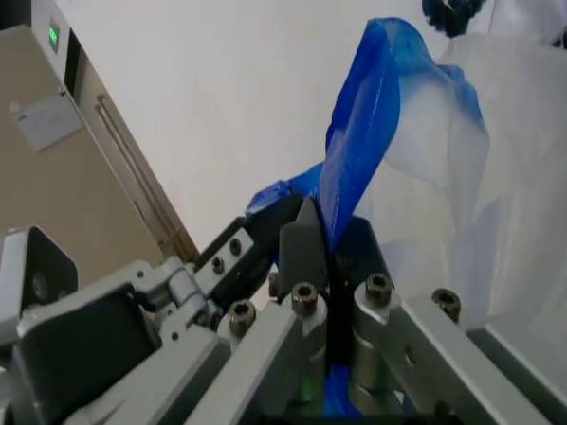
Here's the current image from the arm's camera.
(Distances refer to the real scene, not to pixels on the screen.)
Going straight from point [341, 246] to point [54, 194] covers 202.5 cm.
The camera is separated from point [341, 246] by 10.9 cm.
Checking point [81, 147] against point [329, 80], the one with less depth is point [329, 80].
